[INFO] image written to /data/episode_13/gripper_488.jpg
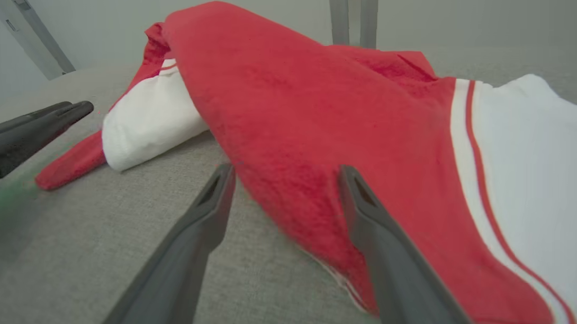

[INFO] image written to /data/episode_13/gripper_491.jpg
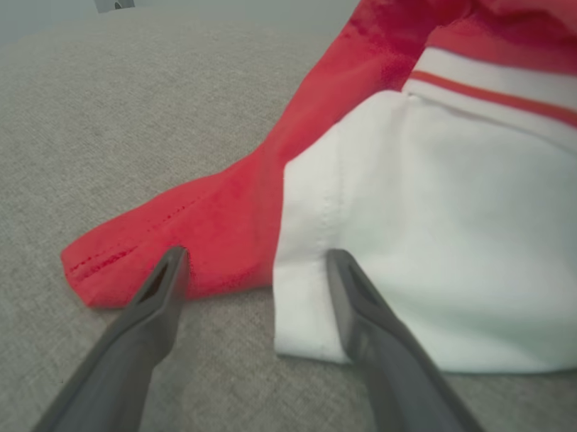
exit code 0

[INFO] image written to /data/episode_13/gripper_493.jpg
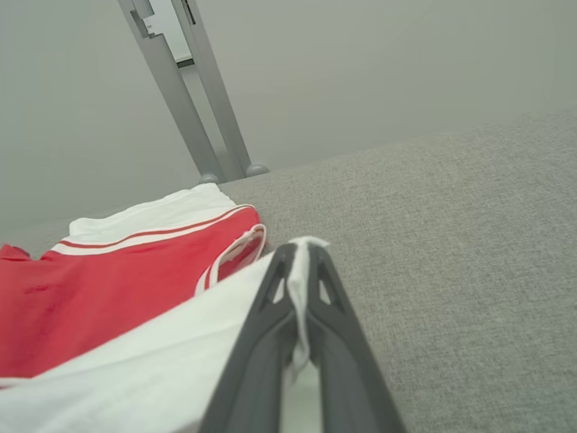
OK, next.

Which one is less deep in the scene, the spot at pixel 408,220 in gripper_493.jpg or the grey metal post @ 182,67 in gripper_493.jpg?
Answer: spot at pixel 408,220 in gripper_493.jpg
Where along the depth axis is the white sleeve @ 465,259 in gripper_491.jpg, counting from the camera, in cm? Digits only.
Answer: 10.7
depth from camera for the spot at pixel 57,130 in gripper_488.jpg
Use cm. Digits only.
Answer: 20.5
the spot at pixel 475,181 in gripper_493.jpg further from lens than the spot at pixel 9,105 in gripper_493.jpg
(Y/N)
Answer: N
